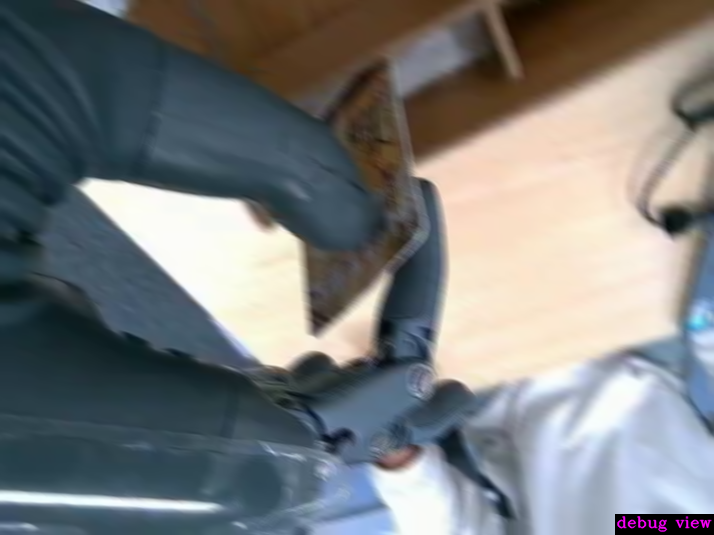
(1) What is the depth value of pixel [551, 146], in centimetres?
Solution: 34.2 cm
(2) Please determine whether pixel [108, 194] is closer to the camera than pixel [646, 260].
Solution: yes
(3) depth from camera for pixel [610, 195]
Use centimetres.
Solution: 38.4 cm
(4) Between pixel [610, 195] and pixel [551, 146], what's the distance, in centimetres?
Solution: 8.4 cm
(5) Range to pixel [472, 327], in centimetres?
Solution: 50.4 cm
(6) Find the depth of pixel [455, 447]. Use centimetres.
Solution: 93.6 cm
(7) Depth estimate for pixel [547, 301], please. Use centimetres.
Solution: 48.5 cm
